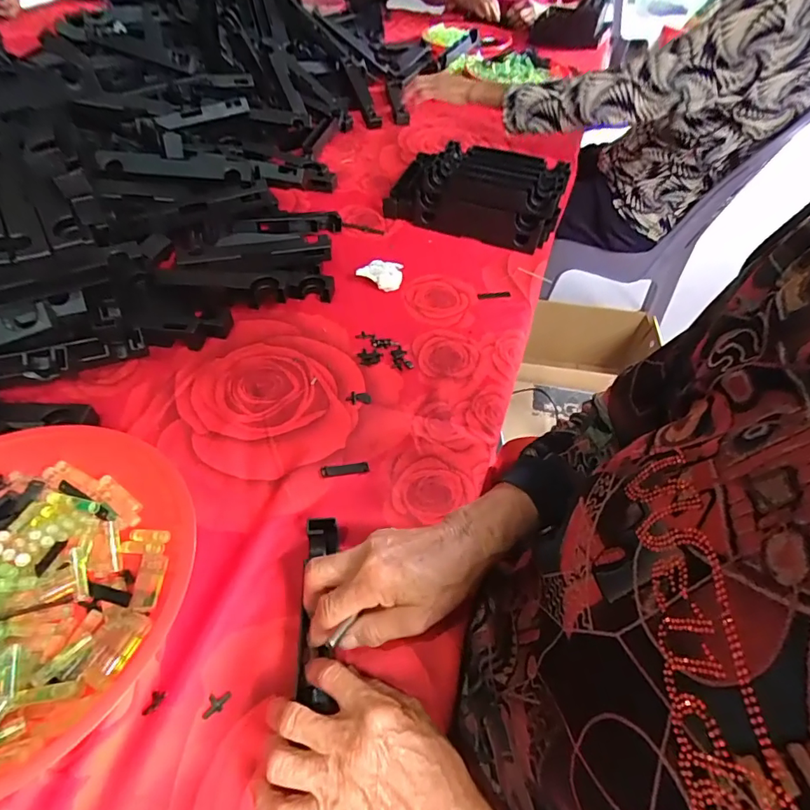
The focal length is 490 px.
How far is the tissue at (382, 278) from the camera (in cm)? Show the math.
Edge pixels: (355, 271), (402, 280)
True size ~ 6.5 cm
Size in the image = sqrt((402 - 355)**2 + (280 - 271)**2) = 48 px
Depth = focal length * true size / size in the image = 490 * 6.5 / 48 = 66.4 cm
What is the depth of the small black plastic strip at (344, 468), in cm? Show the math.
Edge pixels: (320, 473), (369, 467)
True size ~ 4.7 cm
Size in the image = sqrt((369 - 320)**2 + (473 - 467)**2) = 49 px
Depth = focal length * true size / size in the image = 490 * 4.7 / 49 = 47.0 cm
